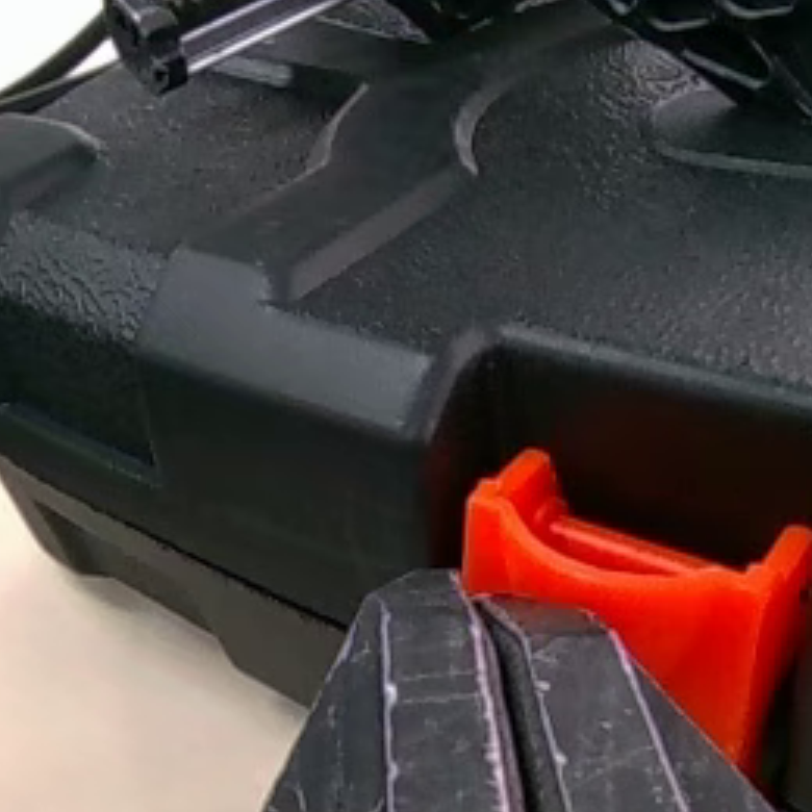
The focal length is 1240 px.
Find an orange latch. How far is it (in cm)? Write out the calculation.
Location: (635, 594)
Edges: (462, 539), (795, 657)
Apparent size = √((795 - 462)² + (657 - 539)²) = 353 px
True size ≈ 2.8 cm
Distance = focal length · true size / apparent size = 1240 · 2.8 / 353 = 9.8 cm
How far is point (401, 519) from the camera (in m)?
0.116
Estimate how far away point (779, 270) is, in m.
0.116
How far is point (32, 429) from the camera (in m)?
0.163
